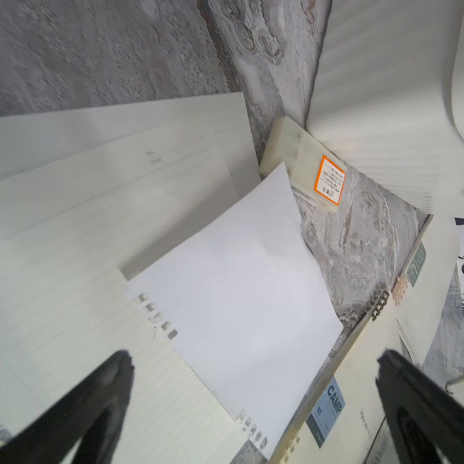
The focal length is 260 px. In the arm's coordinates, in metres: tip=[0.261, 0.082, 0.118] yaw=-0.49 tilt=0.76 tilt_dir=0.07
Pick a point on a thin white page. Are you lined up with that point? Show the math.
Thin white page: pixel (238, 290)
Where the gripper would land, going straight down: (161, 286)
Gap right in the picture ≈ 0.062 m
Gap up in the picture ≈ -0.017 m
Picture right, in the arm's axes = (cos(yaw), sin(yaw)) = (cos(-0.49), sin(-0.49)) = (0.882, -0.471)
Picture up, in the arm's axes = (-sin(yaw), cos(yaw)) = (0.471, 0.882)
Move = gap right × picture right + gap up × picture up = 0.062 × (0.882, -0.471) + (-0.017) × (0.471, 0.882) = (0.047, -0.044) m
New position = tip + move = (0.261, 0.082) + (0.047, -0.044) = (0.308, 0.038) m
Distance to move = √(0.047² + (-0.044)²) = 0.064 m
Lined up (within 0.02 m)? 0.064 ≥ 0.02, so no
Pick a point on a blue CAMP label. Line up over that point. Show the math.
Blue CAMP label: pixel (326, 411)
Where the gripper would land, going straight down: (161, 286)
Gap right in the picture ≈ 0.178 m
Gap up in the picture ≈ -0.176 m
Picture right, in the arm's axes = (cos(yaw), sin(yaw)) = (cos(-0.49), sin(-0.49)) = (0.882, -0.471)
Picture up, in the arm's axes = (-sin(yaw), cos(yaw)) = (0.471, 0.882)
Move = gap right × picture right + gap up × picture up = 0.178 × (0.882, -0.471) + (-0.176) × (0.471, 0.882) = (0.074, -0.239) m
New position = tip + move = (0.261, 0.082) + (0.074, -0.239) = (0.335, -0.157) m
Distance to move = √(0.074² + (-0.239)²) = 0.250 m
Already lined up (within 0.02 m)? 0.250 ≥ 0.02, so no
